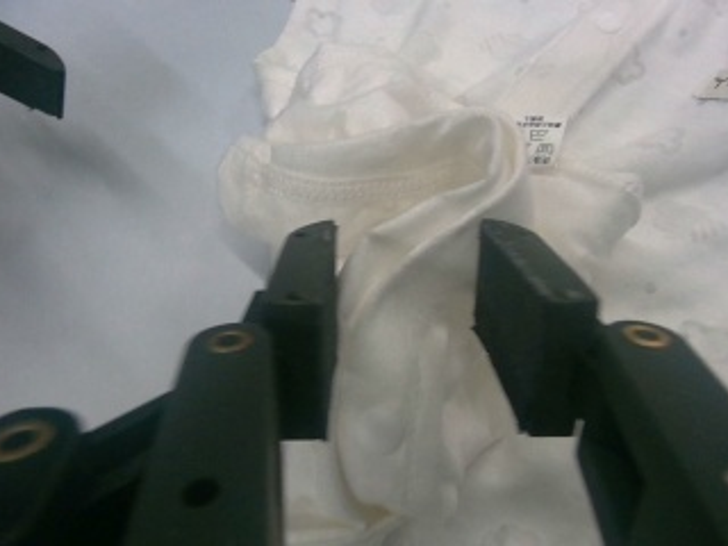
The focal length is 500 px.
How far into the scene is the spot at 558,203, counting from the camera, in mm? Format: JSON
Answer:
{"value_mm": 122}
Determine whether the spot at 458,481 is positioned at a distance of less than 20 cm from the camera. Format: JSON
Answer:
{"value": true}
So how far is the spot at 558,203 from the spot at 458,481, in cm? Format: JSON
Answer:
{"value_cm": 7.0}
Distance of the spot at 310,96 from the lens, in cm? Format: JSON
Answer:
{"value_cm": 14.9}
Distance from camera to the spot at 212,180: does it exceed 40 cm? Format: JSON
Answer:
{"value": false}
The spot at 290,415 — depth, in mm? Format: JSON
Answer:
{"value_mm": 80}
